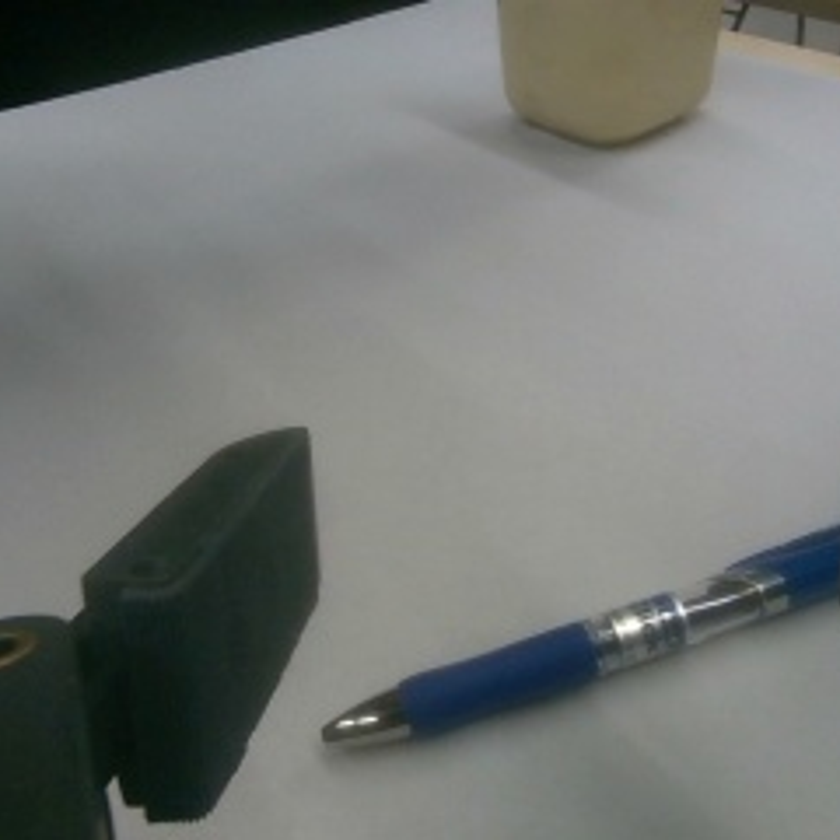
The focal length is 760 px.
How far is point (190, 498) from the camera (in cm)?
8.0
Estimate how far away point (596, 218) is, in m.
0.306
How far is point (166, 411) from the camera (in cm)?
23.0
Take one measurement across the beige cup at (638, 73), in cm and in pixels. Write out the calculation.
True size: about 9.7 cm
Endpoints: (505, 73), (712, 73)
Size in pixels = 712 - 505 = 207 px
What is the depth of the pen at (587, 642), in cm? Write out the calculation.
True size: about 1.1 cm
Endpoints: (580, 623), (599, 676)
Size in pixels = sqrt((599 - 580)^2 + (676 - 623)^2) = 56 px
Distance = focal length * true size / size in pixels = 760 * 1.1 / 56 = 14.9 cm
